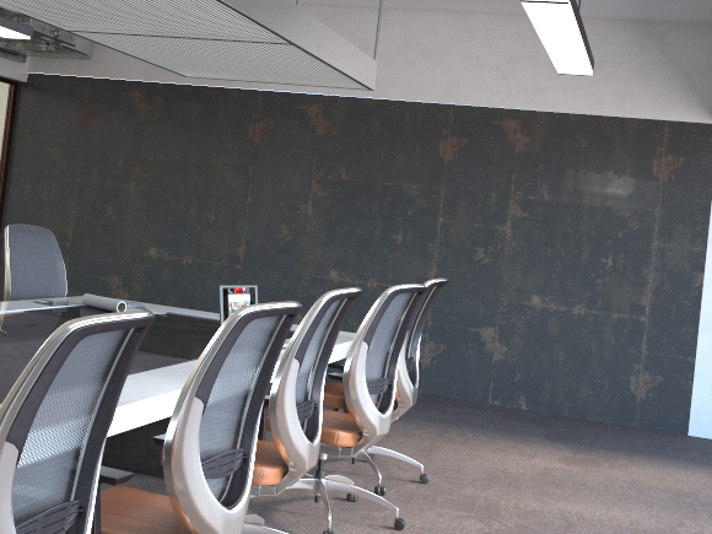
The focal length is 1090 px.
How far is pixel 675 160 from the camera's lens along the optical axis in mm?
9053

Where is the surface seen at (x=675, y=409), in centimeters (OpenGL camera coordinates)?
(259, -115, -908)

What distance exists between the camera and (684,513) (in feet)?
20.6

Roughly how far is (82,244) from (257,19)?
19.7 feet

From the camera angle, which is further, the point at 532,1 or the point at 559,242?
the point at 559,242

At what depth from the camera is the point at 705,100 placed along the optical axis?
8.98 m

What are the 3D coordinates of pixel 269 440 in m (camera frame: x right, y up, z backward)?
(-0.55, -1.08, -6.90)

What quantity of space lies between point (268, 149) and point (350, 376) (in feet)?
17.4

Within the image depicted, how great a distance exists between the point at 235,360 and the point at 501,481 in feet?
11.9

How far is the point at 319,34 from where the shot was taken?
590 centimetres

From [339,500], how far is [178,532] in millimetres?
2474

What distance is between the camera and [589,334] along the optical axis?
30.3 feet

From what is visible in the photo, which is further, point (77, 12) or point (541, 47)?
point (541, 47)

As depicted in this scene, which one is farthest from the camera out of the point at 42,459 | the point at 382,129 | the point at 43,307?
the point at 382,129

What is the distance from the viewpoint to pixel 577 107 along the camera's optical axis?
9246mm

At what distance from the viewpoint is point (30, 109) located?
10.6m

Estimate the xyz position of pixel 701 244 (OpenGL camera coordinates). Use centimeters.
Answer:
(281, 19, -901)

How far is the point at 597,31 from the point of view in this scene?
9.20 metres

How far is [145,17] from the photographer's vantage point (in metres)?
5.32

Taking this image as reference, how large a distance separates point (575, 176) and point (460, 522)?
4.47 metres

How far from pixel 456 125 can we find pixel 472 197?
2.10ft

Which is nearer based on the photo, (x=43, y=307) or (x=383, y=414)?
(x=383, y=414)

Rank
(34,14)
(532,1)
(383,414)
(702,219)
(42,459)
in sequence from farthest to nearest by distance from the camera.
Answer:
(702,219) → (34,14) → (383,414) → (532,1) → (42,459)
